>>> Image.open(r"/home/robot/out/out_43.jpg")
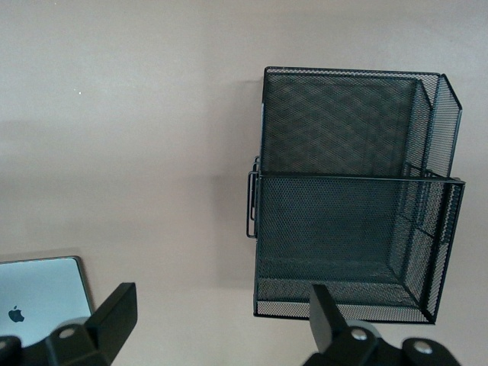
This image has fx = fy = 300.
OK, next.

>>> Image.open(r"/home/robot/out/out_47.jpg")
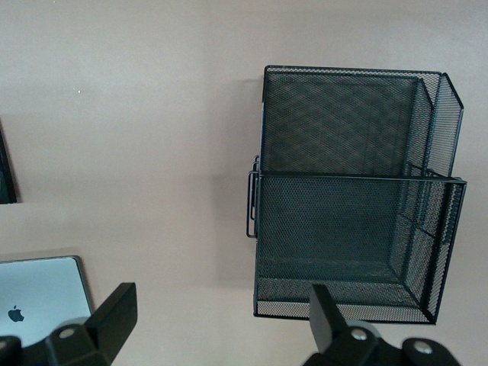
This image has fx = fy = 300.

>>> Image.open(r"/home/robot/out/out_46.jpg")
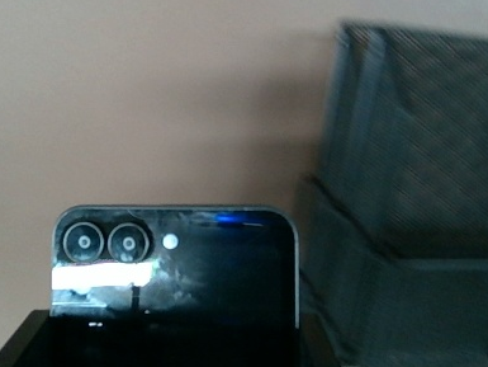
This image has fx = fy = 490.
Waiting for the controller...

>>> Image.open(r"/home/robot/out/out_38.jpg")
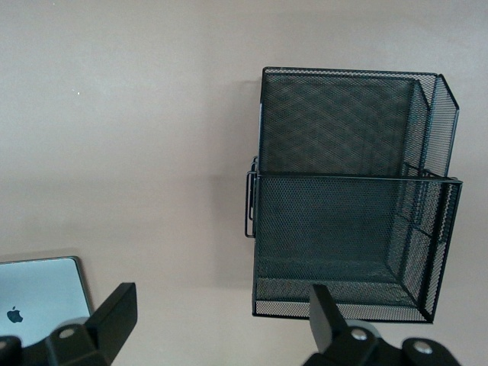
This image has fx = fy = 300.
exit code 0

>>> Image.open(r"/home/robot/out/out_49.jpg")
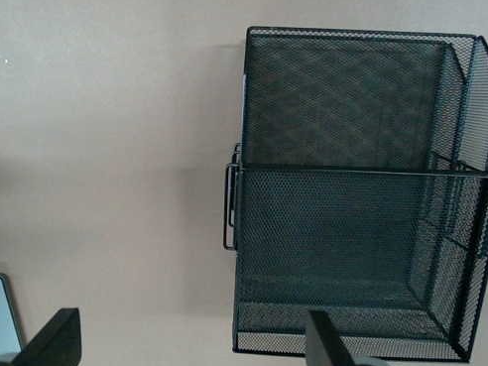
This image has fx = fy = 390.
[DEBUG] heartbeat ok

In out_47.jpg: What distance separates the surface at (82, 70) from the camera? 478 mm or so.
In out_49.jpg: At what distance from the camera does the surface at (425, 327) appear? The camera is 454 mm from the surface at (425, 327).
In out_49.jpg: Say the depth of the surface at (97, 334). It's 568 mm away.
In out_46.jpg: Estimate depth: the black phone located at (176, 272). Roughly 151 mm.
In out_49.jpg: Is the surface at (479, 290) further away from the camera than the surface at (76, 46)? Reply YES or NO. NO
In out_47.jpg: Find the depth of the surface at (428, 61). 454 mm.
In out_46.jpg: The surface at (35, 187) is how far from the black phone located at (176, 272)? Around 285 mm, point to point.
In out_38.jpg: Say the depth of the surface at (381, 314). Approximately 407 mm.
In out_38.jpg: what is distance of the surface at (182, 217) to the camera Approximately 534 mm.
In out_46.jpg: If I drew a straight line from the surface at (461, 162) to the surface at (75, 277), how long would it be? 412 mm or so.
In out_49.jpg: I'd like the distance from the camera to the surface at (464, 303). Estimated at 412 mm.
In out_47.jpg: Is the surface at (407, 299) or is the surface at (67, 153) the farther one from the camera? The surface at (67, 153) is further away.
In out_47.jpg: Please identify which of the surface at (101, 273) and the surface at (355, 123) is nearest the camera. The closer one is the surface at (355, 123).
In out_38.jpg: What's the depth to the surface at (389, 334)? I'd say 574 mm.
